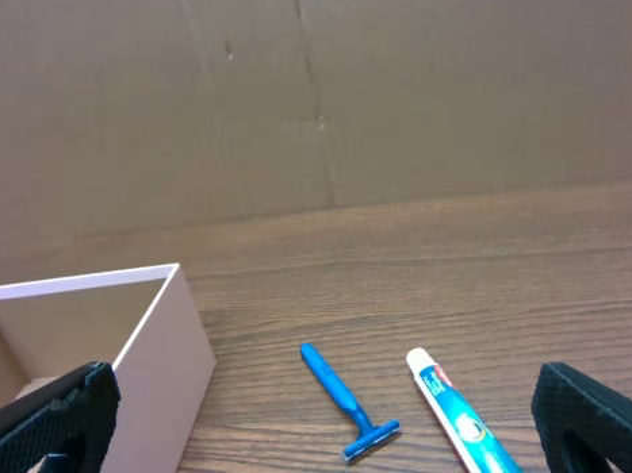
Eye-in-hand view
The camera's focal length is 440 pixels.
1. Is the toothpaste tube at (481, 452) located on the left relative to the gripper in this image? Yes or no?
no
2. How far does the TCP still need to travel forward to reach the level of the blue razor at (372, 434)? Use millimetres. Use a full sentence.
Depth-wise, along the approach, the blue razor at (372, 434) lies in front of the fingers by 130 millimetres.
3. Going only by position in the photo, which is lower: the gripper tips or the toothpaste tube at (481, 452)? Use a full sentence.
The toothpaste tube at (481, 452) is lower in the photo.
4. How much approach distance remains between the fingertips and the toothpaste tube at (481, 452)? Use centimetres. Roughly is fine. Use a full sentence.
Moving straight along its axis, the tool tip reaches the level of the toothpaste tube at (481, 452) after 10 centimetres.
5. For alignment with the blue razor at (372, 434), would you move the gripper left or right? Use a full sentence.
In this image, the blue razor at (372, 434) sits on the gripper's right.
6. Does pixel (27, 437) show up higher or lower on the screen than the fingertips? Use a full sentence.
In the photo, pixel (27, 437) appears lower than the fingertips.
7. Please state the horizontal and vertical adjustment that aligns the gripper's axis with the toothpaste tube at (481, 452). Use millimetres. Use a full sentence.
To center the toothpaste tube at (481, 452) on the tool axis, the gripper moves 92 millimetres to the right and 150 millimetres down.
